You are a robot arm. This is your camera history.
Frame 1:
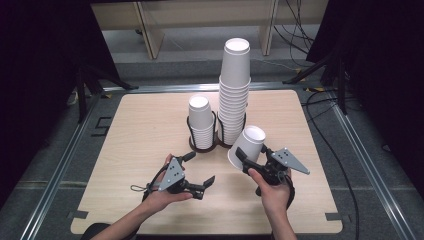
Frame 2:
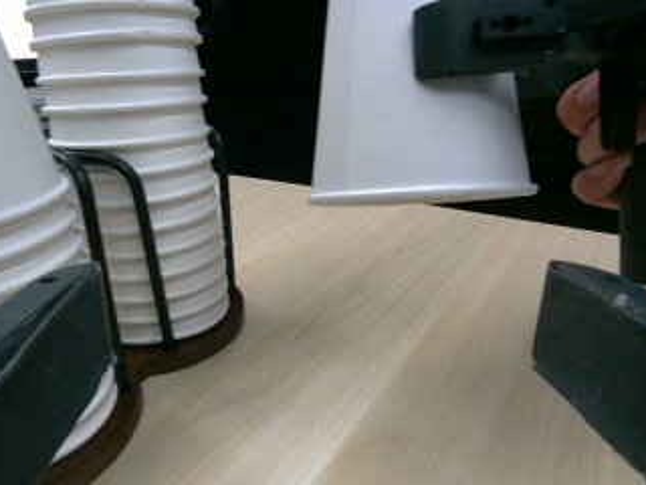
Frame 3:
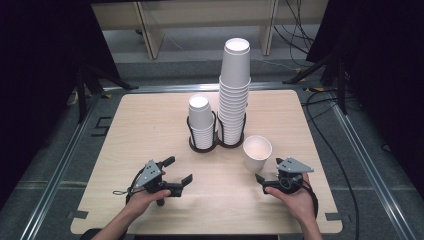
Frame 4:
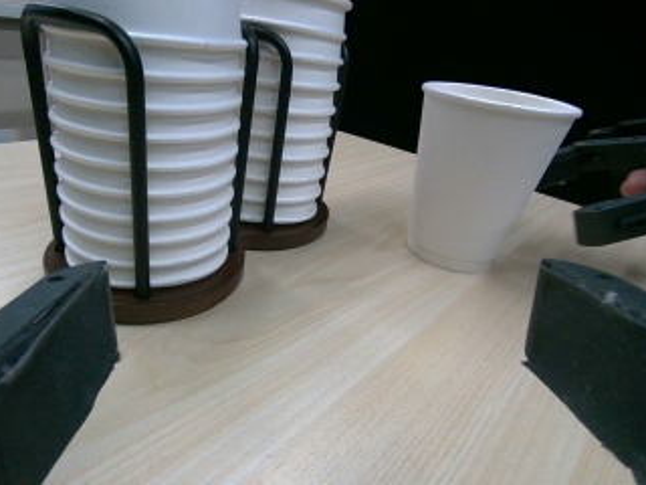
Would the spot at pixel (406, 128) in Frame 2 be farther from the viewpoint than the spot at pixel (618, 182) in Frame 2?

No

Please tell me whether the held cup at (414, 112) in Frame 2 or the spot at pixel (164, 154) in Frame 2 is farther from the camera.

The spot at pixel (164, 154) in Frame 2, it's more distant.

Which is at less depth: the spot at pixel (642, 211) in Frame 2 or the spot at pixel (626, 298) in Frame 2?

The spot at pixel (626, 298) in Frame 2, by the look of it.

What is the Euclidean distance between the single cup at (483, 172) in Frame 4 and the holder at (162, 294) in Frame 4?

~19.2 centimeters

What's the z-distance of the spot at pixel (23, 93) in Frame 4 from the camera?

144.4 centimeters, roughly.

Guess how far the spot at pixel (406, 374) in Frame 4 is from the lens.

19.8 centimeters or so.

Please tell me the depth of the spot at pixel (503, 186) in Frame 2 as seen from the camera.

Depth: 15.3 centimeters.

